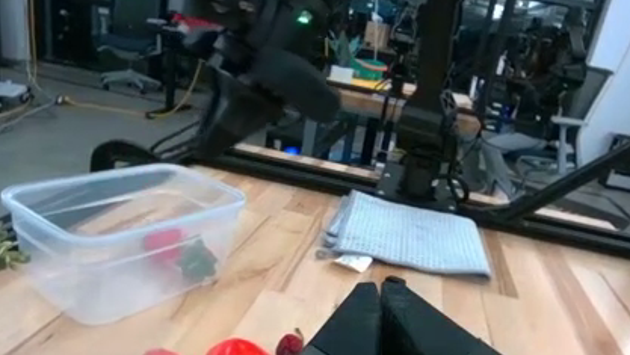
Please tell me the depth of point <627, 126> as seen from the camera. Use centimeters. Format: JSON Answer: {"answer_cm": 439}
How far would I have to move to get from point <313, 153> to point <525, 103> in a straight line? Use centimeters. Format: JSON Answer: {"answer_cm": 124}
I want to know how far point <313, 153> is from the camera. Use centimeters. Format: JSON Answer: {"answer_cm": 231}
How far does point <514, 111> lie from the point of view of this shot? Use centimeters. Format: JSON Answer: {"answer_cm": 275}
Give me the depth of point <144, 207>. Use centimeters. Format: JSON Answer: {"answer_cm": 50}
